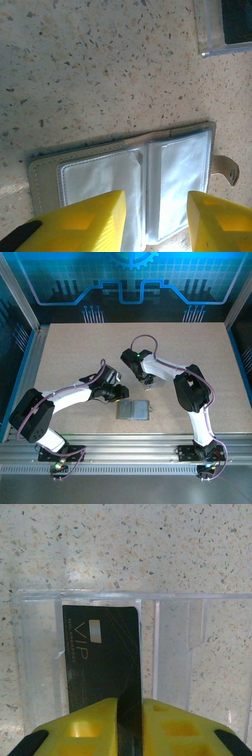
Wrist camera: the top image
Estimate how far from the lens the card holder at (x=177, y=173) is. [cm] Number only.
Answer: 16.8
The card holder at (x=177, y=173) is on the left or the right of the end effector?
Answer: right
